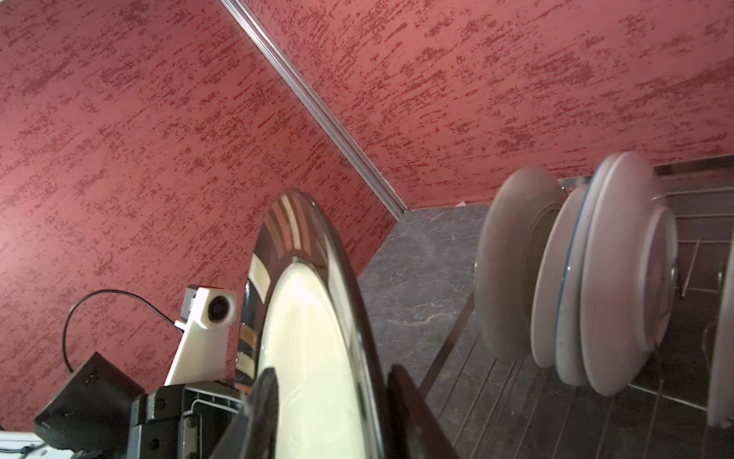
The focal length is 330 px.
**Question:** Now determine: the point at (243, 380) or the point at (429, 347), which is farther from the camera?
A) the point at (243, 380) B) the point at (429, 347)
**Answer:** B

**Question:** Now determine: the point at (477, 28) or the point at (362, 89), which is farther from the camera?
A) the point at (477, 28) B) the point at (362, 89)
**Answer:** B

**Question:** Now determine: the point at (111, 63) or the point at (476, 361), which is farther from the camera?
A) the point at (476, 361) B) the point at (111, 63)
**Answer:** B

